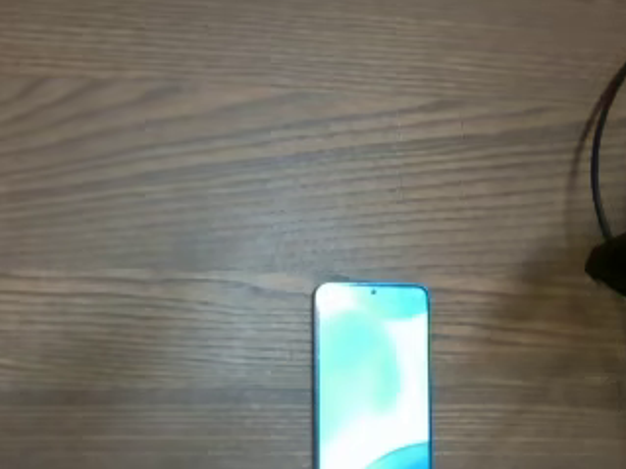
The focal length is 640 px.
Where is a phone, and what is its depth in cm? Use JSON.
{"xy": [373, 375], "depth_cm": 40.4}
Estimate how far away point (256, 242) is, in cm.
40.6
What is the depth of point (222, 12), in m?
0.41
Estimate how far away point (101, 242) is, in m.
0.39
